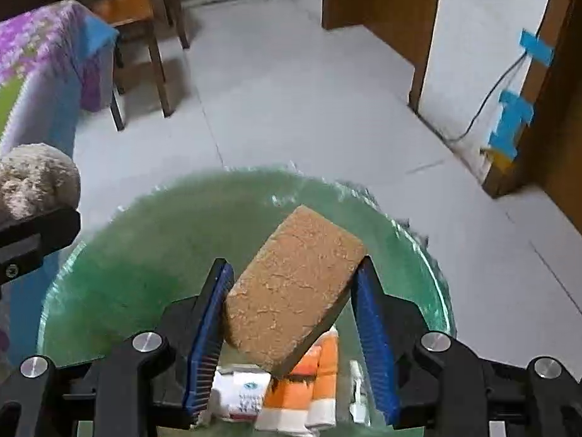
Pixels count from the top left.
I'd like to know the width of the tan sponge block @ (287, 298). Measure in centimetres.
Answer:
3.1
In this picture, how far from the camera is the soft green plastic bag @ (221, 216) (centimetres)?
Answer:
28.3
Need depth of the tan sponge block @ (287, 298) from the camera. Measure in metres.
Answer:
0.110
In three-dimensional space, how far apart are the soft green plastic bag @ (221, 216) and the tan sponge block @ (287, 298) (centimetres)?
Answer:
18.1
